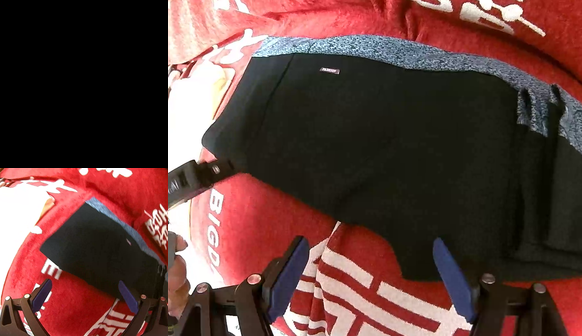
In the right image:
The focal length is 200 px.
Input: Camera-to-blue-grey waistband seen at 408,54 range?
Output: 0.184 metres
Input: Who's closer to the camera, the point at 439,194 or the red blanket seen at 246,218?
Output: the point at 439,194
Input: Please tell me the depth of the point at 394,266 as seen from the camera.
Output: 0.157 metres
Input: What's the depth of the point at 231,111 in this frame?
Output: 0.210 metres
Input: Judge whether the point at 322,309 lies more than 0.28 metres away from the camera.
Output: no
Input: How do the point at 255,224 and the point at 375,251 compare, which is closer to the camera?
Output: the point at 375,251
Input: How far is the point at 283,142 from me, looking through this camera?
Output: 0.183 metres
